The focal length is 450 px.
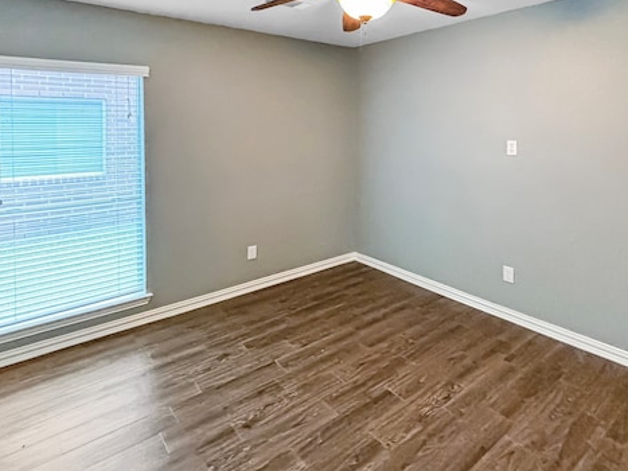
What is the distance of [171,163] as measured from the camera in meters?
3.66

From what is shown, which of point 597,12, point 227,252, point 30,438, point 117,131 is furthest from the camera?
point 227,252

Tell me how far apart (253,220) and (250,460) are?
2.49 meters

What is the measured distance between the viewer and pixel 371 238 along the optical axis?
484cm

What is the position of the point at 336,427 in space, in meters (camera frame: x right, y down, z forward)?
(0.12, 0.99, 2.27)

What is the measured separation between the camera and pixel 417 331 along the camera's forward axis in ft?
10.9

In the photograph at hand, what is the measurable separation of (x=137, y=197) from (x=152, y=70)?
0.96m

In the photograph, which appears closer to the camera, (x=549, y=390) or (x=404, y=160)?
(x=549, y=390)

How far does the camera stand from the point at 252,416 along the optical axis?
2392 mm

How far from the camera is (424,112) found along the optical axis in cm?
406

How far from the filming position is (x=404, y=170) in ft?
14.3

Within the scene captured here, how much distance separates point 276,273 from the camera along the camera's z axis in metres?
4.46

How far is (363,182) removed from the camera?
488 cm

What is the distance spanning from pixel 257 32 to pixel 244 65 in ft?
1.03

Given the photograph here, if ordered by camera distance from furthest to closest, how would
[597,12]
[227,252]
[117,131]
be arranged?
[227,252], [117,131], [597,12]

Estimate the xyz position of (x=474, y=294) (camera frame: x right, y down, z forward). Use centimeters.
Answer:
(138, 51, 376)

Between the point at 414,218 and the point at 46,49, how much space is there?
3.16m

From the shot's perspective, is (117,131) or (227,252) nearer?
(117,131)

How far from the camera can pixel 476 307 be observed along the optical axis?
3710mm

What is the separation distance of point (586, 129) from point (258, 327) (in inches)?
107

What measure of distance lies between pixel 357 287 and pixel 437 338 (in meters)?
1.20

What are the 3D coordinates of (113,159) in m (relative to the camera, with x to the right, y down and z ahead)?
(-1.46, -0.55, 3.40)

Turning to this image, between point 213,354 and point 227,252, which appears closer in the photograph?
point 213,354
